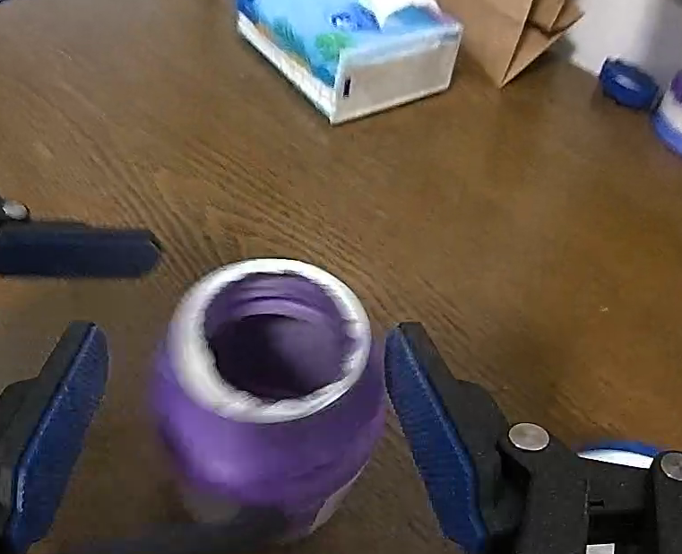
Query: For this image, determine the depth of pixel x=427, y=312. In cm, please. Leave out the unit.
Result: 25.2
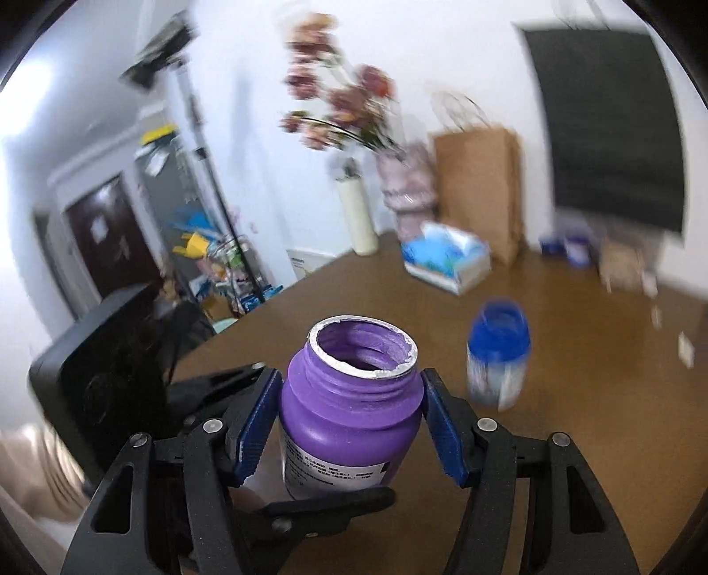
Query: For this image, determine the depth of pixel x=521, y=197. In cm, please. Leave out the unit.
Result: 46.3
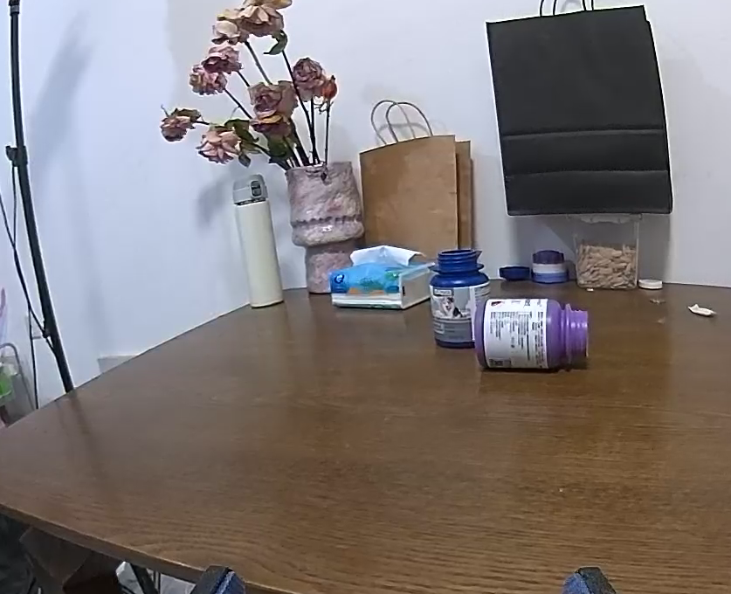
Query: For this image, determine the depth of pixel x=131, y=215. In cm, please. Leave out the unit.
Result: 130.9
